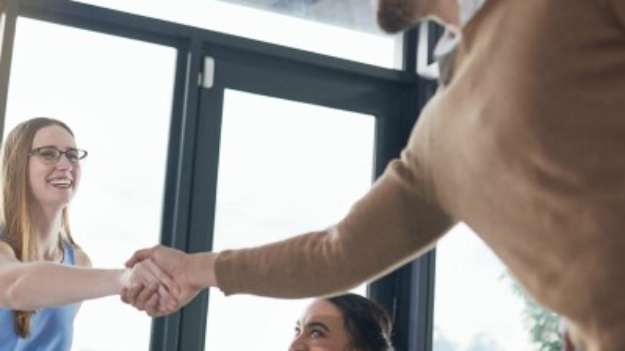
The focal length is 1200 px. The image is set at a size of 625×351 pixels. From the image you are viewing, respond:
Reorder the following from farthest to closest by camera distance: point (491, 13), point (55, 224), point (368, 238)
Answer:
point (55, 224), point (368, 238), point (491, 13)

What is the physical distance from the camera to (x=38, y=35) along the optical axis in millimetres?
3970

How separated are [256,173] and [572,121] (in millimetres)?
3034

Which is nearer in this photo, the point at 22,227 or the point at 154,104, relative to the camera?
the point at 22,227

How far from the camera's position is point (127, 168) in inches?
159

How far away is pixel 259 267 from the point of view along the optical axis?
1.87 metres

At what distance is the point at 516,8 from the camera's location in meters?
1.36

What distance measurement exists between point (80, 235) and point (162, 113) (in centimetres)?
51

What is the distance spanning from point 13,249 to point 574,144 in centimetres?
216

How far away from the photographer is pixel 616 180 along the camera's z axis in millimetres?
1212

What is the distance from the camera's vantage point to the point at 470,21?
4.86 ft

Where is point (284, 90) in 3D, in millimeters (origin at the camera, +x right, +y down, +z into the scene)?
(-101, -307, 4336)

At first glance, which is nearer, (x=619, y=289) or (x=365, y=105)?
(x=619, y=289)

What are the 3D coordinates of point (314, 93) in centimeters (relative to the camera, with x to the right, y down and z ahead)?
(1, -30, 440)

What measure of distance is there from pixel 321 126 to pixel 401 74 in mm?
389

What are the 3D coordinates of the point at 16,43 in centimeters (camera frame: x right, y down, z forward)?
(-96, -43, 393)

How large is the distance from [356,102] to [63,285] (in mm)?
1922

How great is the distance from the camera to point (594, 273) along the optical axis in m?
1.20

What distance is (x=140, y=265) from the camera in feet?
8.15

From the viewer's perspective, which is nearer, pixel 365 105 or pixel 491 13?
pixel 491 13

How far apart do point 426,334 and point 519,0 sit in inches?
124

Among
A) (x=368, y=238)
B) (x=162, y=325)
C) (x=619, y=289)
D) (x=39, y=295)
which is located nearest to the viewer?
(x=619, y=289)

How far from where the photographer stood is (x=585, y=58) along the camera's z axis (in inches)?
49.7
